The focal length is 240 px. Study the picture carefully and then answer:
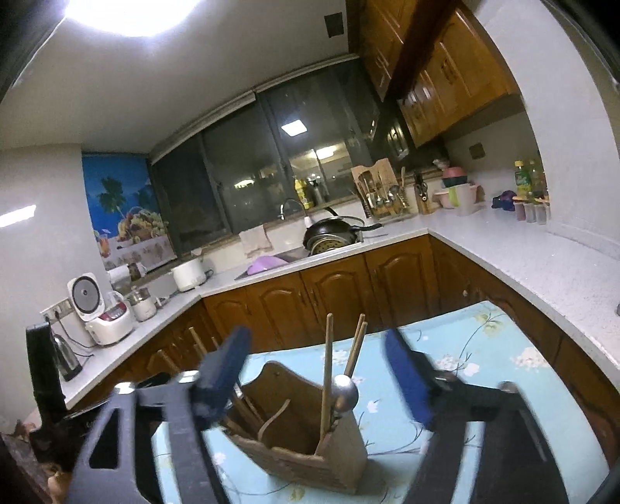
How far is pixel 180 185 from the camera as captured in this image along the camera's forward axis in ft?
6.52

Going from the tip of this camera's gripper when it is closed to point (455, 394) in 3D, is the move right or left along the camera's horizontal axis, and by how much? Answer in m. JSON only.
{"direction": "right", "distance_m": 0.052}

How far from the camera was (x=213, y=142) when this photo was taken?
1839 mm

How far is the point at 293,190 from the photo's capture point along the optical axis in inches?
72.90

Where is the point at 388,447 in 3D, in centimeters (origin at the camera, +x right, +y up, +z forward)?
(9.9, -24.4, 24.2)

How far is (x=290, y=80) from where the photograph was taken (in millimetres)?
1580

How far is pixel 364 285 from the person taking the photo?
1.24 metres

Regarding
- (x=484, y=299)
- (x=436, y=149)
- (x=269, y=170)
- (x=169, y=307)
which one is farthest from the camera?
(x=269, y=170)

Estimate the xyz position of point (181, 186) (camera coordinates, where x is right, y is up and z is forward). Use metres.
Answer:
(-1.315, 0.783, 1.988)

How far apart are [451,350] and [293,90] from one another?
6.874ft

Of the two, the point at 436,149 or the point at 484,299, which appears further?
the point at 436,149

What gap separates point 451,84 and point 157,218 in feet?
8.21

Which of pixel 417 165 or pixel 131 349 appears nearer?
pixel 131 349

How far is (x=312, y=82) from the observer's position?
5.129ft

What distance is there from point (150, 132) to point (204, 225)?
1087 mm

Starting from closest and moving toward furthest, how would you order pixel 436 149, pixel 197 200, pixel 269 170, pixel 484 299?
pixel 484 299, pixel 436 149, pixel 269 170, pixel 197 200

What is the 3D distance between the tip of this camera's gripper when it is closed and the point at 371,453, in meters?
0.26

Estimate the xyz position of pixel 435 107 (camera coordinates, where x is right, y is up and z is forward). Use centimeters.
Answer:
(62.7, 82.4, 92.6)

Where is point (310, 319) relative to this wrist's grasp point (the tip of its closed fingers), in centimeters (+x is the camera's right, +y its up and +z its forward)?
(-2.5, -26.7, 121.5)

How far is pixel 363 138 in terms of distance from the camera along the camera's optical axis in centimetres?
164.5

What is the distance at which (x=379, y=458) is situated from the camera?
22.9 centimetres

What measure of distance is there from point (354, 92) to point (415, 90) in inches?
26.81

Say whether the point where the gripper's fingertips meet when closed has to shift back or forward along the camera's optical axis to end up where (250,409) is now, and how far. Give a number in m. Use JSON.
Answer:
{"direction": "forward", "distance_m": 0.126}

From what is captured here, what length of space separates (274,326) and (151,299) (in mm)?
839

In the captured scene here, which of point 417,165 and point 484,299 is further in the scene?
point 417,165

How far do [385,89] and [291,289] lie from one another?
4.757ft

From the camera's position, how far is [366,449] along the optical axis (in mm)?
231
